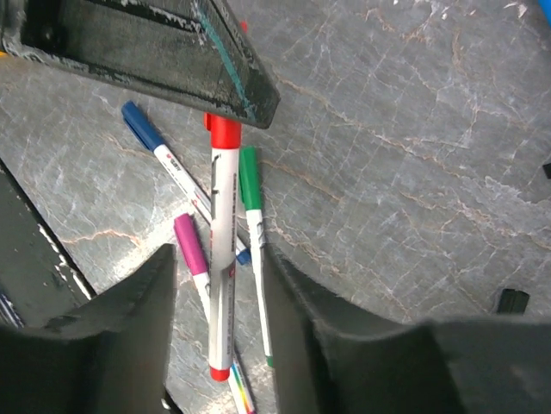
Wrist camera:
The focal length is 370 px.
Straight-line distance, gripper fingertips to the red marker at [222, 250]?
0.9 centimetres.
